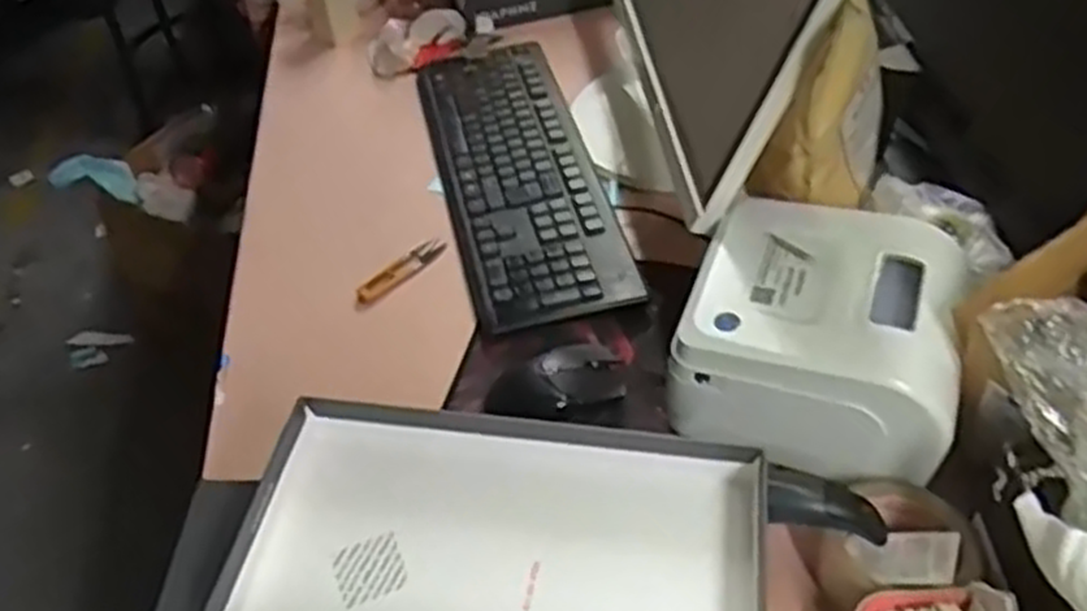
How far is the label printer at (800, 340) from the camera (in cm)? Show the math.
Endpoints: (671, 342), (960, 377)
Actual span ≈ 21.9 cm
Span in the image = √((960 - 671)² + (377 - 342)²) = 291 px
Focal length ≈ 930 px
Depth = focal length · actual span / span in the image = 930 · 21.9 / 291 = 70.0 cm
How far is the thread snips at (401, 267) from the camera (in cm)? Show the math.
Endpoints: (356, 302), (445, 241)
Actual span ≈ 10.2 cm
Span in the image = √((445 - 356)² + (302 - 241)²) = 108 px
Depth = focal length · actual span / span in the image = 930 · 10.2 / 108 = 87.8 cm
